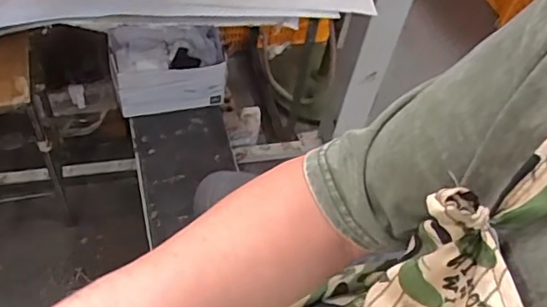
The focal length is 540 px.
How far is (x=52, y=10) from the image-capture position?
107.2 centimetres

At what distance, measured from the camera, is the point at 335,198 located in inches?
15.67

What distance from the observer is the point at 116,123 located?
1.654m

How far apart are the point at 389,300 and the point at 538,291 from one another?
84 mm

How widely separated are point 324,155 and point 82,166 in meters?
1.364

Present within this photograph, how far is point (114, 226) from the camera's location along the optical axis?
1584 millimetres

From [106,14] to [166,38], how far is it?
358 millimetres

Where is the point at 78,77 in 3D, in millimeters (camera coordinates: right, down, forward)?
(-659, -254, 1758)

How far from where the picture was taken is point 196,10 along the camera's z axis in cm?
114.1

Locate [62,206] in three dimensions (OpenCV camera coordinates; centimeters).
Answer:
(-64.6, 16.0, 156.4)

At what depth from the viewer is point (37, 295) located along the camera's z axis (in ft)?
4.789

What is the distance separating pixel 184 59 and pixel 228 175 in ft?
2.326

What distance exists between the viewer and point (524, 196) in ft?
0.869

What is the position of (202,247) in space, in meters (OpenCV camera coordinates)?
(-0.052, 0.066, 0.372)

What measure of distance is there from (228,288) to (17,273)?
1363 millimetres

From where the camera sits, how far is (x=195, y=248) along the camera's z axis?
37.1 centimetres

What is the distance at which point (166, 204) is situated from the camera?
4.209 ft

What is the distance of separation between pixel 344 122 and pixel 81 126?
0.782m
